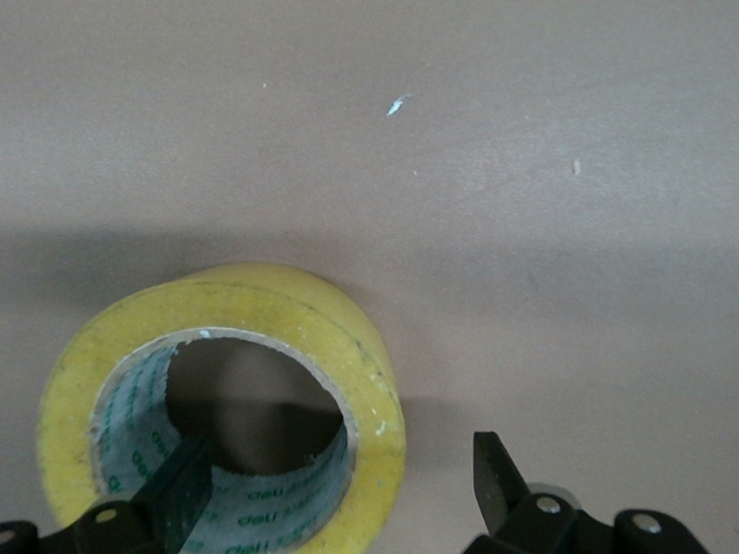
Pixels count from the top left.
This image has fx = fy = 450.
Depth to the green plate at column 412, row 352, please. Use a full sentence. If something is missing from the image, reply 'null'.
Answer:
null
What is the distance between the camera and pixel column 528, row 77? Use a full sentence.
Answer:
The estimated depth of pixel column 528, row 77 from the camera is 16.0 centimetres.
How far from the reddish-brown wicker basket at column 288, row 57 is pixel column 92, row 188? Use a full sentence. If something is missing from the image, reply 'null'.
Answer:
null
how far away is pixel column 711, row 248 from the tape at column 219, row 398
Use a full sentence. If something is missing from the image, reply 'null'.
Answer:
Pixel column 711, row 248 lies at a distance from the tape at column 219, row 398 of about 19.9 centimetres.
